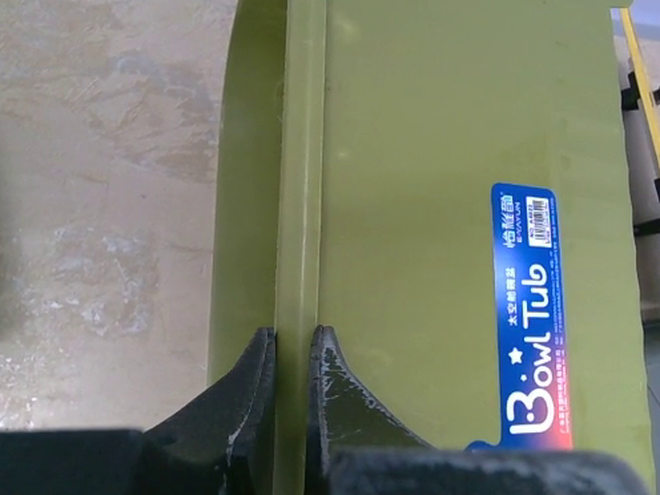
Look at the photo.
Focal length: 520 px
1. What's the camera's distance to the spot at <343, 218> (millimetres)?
That's 159 millimetres.
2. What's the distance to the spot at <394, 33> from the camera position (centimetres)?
The camera is 17.8 centimetres from the spot at <394, 33>.
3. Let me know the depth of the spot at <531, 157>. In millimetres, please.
Somewhere near 190 millimetres.
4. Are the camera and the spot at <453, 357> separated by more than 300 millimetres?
no
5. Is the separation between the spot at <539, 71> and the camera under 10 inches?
yes
